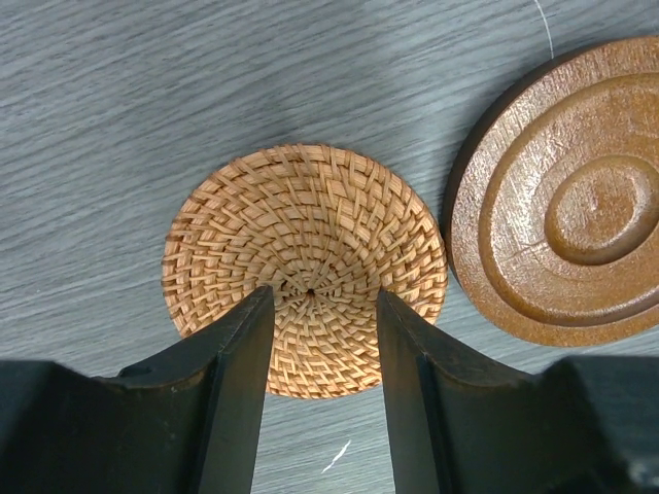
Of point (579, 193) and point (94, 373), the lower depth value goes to point (579, 193).
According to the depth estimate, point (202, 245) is fourteen centimetres from the camera.
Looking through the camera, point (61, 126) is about thirteen centimetres away.
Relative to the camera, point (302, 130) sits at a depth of thirteen centimetres.
